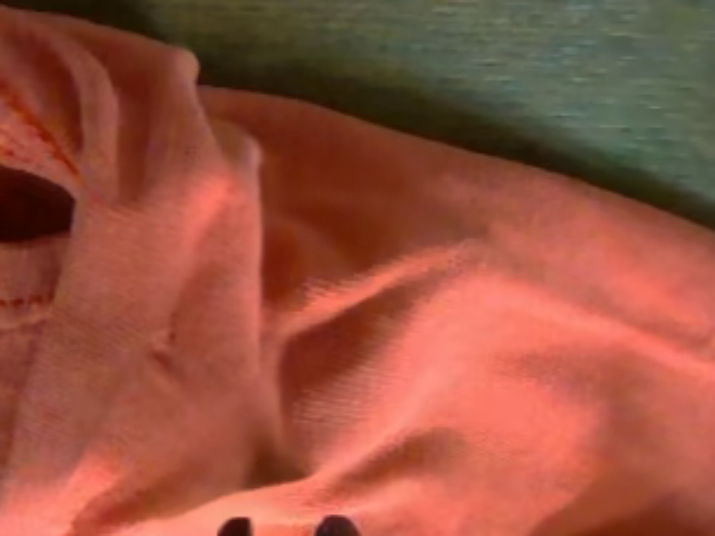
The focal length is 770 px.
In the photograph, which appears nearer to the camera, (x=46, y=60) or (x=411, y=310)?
(x=46, y=60)

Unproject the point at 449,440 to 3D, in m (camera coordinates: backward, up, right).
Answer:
(-0.132, -0.029, 0.015)

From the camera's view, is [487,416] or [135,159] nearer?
[135,159]

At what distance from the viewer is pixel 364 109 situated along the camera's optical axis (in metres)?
0.114

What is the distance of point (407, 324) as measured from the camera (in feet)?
0.387

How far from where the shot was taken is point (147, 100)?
0.095m

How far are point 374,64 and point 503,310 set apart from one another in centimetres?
4.3

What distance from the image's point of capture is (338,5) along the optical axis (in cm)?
10.7

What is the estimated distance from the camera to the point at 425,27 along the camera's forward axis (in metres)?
0.110

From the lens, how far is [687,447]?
14.6 cm

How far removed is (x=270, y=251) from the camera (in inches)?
4.32

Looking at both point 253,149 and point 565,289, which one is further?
point 565,289

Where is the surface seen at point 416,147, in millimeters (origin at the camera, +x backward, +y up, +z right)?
(-115, 18, 8)

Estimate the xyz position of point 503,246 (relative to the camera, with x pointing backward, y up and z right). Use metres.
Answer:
(-0.119, 0.003, 0.022)

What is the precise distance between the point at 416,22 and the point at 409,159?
0.76 inches

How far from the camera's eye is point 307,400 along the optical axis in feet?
0.387

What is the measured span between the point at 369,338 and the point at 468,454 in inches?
1.28

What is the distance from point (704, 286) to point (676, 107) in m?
0.031

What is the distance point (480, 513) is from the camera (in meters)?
0.140

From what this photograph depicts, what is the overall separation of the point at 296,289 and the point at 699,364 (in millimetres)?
76

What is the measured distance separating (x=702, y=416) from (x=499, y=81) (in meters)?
0.074
